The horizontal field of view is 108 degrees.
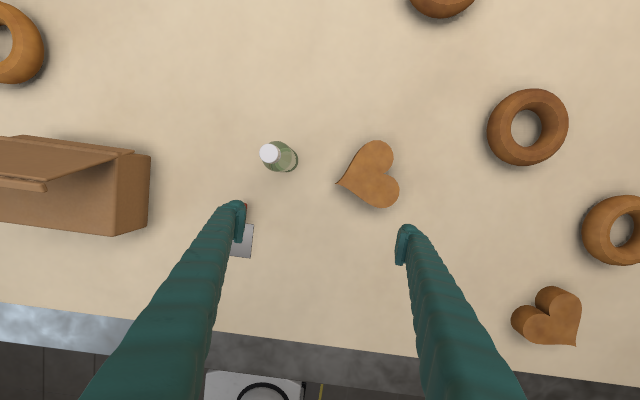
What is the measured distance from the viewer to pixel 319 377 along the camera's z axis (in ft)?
1.868

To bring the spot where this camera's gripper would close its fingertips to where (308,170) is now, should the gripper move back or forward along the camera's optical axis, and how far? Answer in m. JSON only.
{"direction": "forward", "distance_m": 0.205}

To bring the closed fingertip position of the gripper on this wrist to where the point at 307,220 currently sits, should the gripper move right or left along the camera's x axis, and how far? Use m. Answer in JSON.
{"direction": "left", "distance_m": 0.029}

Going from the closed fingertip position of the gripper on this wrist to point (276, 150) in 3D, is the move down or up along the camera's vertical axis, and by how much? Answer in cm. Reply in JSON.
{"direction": "up", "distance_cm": 10.9}

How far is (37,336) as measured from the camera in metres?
0.563

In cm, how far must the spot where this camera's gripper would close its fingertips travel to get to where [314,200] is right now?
21.6

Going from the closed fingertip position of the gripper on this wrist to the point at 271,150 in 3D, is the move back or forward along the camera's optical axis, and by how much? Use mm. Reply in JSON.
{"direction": "forward", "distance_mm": 32}

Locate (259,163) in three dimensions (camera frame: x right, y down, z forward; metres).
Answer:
(-0.132, -0.079, 0.505)

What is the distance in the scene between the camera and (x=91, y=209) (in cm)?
42.7

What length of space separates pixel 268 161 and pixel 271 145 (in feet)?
0.076

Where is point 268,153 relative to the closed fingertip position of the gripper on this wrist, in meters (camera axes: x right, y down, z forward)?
(-0.075, -0.105, 0.033)

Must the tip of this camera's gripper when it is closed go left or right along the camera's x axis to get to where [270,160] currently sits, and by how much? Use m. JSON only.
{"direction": "left", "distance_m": 0.073}

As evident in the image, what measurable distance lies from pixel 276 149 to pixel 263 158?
0.075 ft

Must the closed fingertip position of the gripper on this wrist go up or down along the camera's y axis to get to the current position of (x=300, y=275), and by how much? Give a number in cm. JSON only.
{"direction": "down", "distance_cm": 13.5}

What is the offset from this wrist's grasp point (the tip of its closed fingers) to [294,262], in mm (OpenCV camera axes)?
(-59, 104, 228)

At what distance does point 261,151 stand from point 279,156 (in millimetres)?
27

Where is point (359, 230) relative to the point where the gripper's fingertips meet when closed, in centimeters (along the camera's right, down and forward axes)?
(8.7, 3.0, 21.9)

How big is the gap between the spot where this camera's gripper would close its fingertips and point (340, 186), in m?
0.223

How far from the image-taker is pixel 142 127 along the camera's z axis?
498mm

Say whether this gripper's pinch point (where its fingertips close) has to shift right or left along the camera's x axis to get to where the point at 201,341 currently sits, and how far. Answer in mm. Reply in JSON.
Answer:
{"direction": "left", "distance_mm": 40}
